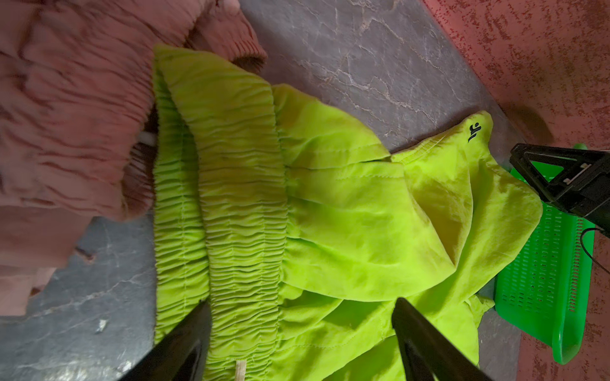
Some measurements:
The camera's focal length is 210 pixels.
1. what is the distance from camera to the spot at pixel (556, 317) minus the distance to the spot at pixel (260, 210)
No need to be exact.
240 mm
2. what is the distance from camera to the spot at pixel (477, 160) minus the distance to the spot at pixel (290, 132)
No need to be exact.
269 mm
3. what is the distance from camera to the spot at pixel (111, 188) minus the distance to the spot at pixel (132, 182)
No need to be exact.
-24 mm
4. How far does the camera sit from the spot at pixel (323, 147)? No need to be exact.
105 mm
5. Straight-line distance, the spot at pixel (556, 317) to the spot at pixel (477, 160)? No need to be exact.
276 mm
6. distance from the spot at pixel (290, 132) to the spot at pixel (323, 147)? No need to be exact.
18 mm
